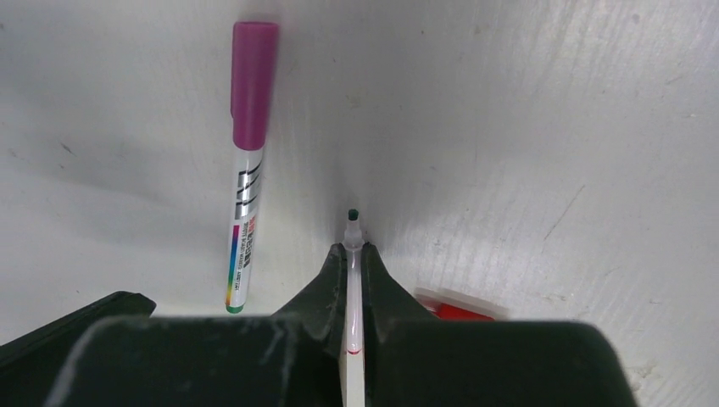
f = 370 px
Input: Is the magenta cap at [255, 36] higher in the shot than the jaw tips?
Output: Yes.
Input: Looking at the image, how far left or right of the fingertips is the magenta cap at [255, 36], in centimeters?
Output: My estimate is 2.8 centimeters left.
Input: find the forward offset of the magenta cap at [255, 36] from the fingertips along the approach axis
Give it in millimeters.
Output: The magenta cap at [255, 36]: 19 millimeters.
